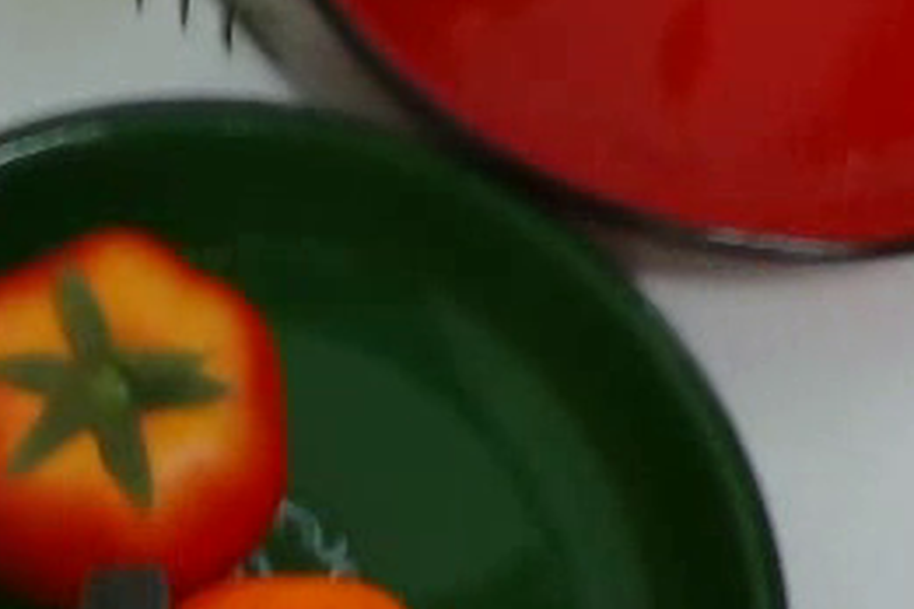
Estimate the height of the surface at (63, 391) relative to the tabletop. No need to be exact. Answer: approximately 58 mm
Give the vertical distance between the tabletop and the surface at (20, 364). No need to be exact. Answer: approximately 59 mm
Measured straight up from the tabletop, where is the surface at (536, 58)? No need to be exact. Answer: approximately 0 mm
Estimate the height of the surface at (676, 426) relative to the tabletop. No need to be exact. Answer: approximately 25 mm
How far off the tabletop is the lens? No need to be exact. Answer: approximately 416 mm
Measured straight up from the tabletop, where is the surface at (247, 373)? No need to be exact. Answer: approximately 55 mm
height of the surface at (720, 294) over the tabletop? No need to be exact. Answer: approximately 0 mm
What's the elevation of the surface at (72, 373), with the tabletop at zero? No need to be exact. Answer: approximately 58 mm
